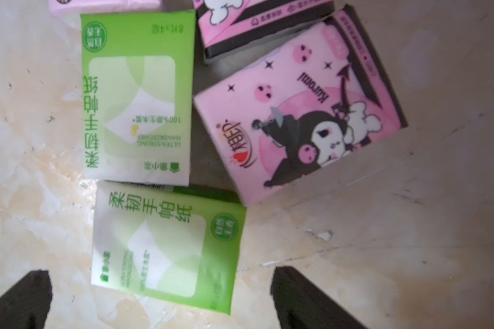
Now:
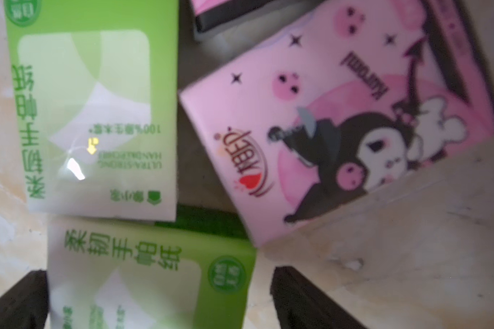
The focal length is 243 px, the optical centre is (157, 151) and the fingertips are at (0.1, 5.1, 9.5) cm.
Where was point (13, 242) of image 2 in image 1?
[58, 214]
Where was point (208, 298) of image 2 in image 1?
[211, 244]
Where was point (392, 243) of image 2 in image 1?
[353, 217]
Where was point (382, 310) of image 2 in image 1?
[349, 274]
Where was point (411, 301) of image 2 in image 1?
[371, 267]
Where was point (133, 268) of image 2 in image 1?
[157, 221]
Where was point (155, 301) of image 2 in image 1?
[172, 246]
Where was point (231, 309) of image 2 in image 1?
[227, 253]
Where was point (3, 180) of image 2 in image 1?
[56, 163]
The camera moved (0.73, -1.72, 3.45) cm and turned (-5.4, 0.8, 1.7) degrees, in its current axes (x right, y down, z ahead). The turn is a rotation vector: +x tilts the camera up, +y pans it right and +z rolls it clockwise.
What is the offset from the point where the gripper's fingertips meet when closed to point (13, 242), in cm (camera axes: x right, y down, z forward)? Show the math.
Same point in image 1: (58, 214)
Lens distortion: small
Without the rotation = (58, 214) rotated by (5.4, -0.8, -1.7) degrees = (58, 193)
Shift in y = 193 − 242 = -49 px
Pixels from centre = 193 − 151 = 42 px
Depth = (focal length × move down − pixels from centre × move ahead) / shift = (243 × (-1.72) − 42 × 3.45) / (-49) = (-417.96 − 144.9) / (-49) = -562.86 / (-49) = 11.5 cm
Right of the camera ≈ -6.8 cm
Down from the camera ≈ 4.1 cm
From the fingertips = (right, down, depth) − fingertips = (-6.8, 4.1, 11.5) − (0.1, 5.1, 9.5) = (-6.9, -1.0, 2.0) cm
Between the fingers? no
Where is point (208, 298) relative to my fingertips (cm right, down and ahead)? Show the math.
Same point in image 1: (211, 244)
Lens distortion: small
Without the rotation = (211, 244) rotated by (5.4, -0.8, -1.7) degrees = (208, 217)
Shift in y = 217 − 298 = -81 px
Pixels from centre = 217 − 151 = 66 px
Depth = (focal length × move down − pixels from centre × move ahead) / shift = (243 × (-1.72) − 66 × 3.45) / (-81) = (-417.96 − 227.7) / (-81) = -645.66 / (-81) = 8.0 cm
Right of the camera ≈ 1.7 cm
Down from the camera ≈ 4.5 cm
From the fingertips = (right, down, depth) − fingertips = (1.7, 4.5, 8.0) − (0.1, 5.1, 9.5) = (1.6, -0.6, -1.5) cm
Between the fingers? maybe
